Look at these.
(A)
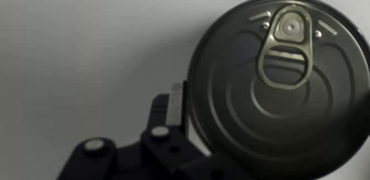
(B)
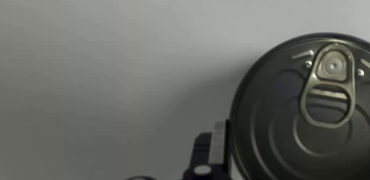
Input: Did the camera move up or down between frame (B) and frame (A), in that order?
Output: Down.
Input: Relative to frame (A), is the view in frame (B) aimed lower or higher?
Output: Higher.
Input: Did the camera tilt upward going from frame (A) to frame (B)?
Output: Yes.
